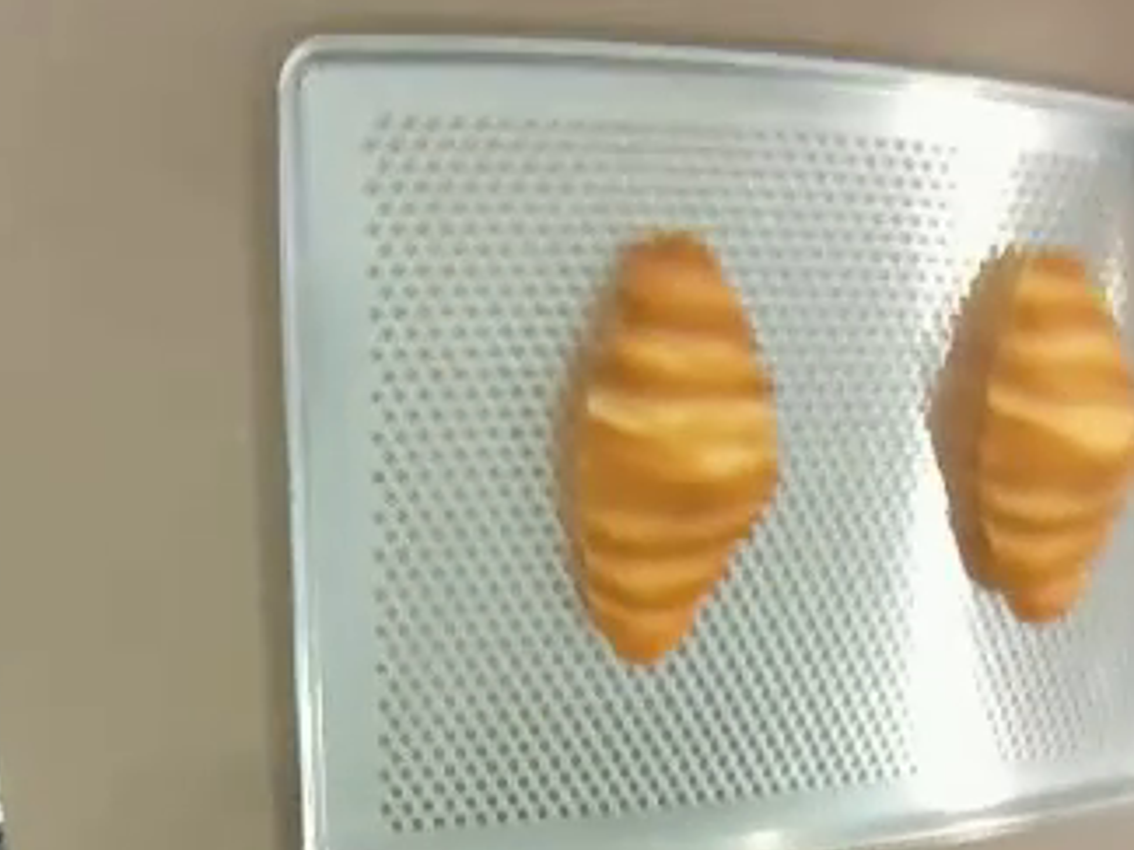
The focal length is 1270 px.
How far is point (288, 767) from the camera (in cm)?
45.9
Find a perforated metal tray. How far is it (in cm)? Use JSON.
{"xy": [855, 697], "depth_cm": 48.9}
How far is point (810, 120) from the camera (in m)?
0.420
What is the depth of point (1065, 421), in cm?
42.1
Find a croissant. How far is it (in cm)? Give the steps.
Position in the image: (670, 407)
Edge pixels: (670, 236), (670, 648)
Size in the image = 648 - 236 = 412 px
Physical size ≈ 14.1 cm
Depth = focal length * physical size / size in the image = 1270 * 14.1 / 412 = 43.5 cm
